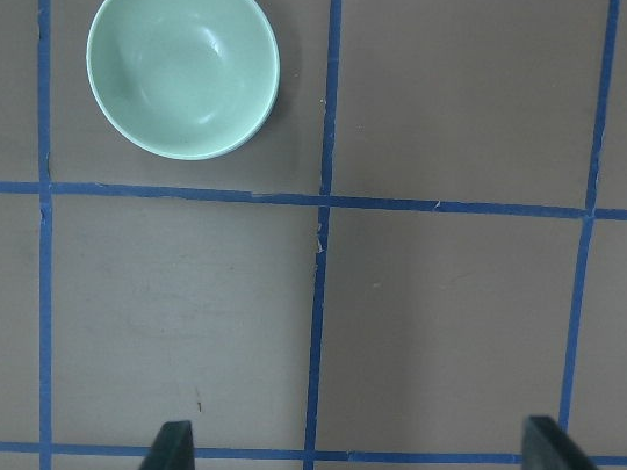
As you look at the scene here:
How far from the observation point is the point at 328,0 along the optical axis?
0.46 meters

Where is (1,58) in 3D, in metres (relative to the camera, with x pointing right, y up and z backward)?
(-0.261, 0.148, -0.449)

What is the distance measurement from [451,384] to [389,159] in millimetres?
216

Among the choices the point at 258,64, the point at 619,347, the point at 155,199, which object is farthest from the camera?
the point at 619,347

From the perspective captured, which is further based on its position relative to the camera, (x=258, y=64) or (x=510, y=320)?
(x=510, y=320)

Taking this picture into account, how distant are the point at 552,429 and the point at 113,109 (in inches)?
14.34

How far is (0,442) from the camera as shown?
0.49m

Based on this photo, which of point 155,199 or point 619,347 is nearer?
point 155,199

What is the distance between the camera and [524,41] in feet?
1.53

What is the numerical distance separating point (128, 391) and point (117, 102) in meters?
0.26

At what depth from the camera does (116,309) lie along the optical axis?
47.7cm

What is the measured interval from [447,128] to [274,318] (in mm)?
228

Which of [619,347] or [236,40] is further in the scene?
[619,347]

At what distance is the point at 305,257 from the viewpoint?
0.48 m

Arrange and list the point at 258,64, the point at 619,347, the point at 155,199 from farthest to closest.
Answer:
the point at 619,347 → the point at 155,199 → the point at 258,64

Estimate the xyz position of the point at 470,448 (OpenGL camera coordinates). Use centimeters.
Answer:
(14.9, -20.2, -50.9)

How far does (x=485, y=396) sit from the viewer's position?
1.651 ft

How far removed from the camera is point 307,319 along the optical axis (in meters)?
0.49

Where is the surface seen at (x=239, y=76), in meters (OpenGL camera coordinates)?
(-0.061, 0.131, -0.444)

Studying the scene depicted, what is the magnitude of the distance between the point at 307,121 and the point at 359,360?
22.1 cm

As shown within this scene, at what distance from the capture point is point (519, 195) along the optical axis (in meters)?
0.48

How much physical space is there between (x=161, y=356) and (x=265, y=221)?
6.08 inches

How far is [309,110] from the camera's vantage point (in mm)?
466
